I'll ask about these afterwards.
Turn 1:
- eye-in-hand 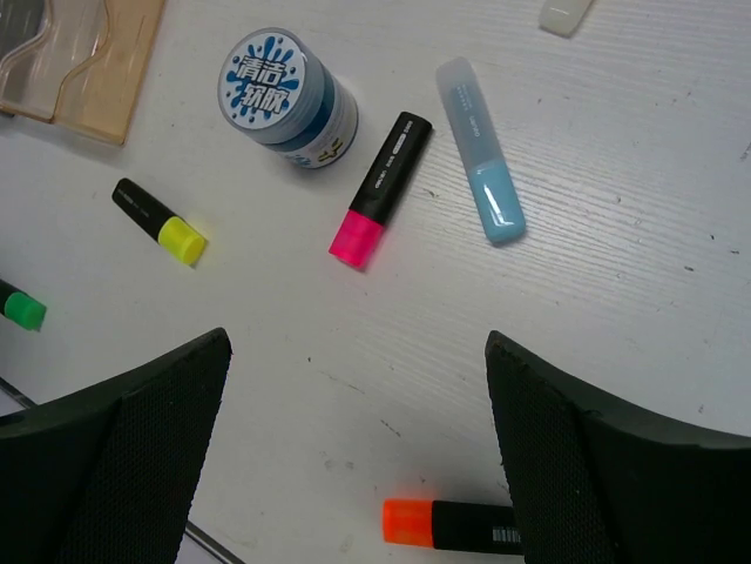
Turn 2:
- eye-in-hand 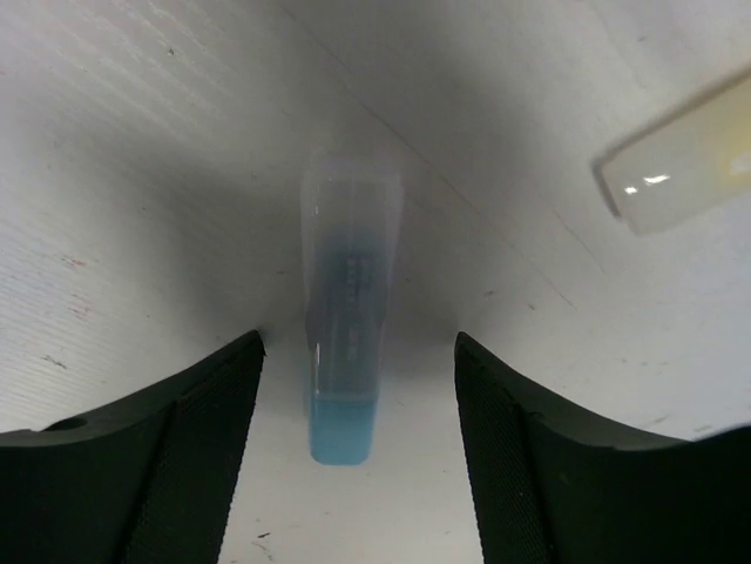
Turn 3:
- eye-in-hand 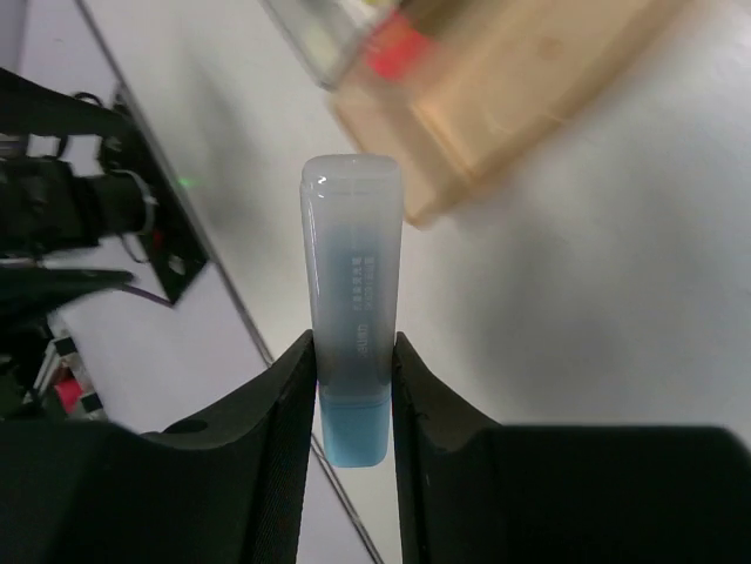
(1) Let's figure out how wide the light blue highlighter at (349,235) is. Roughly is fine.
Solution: about 0.02 m
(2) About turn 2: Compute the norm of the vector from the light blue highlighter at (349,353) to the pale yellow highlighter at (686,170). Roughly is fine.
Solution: about 0.10 m
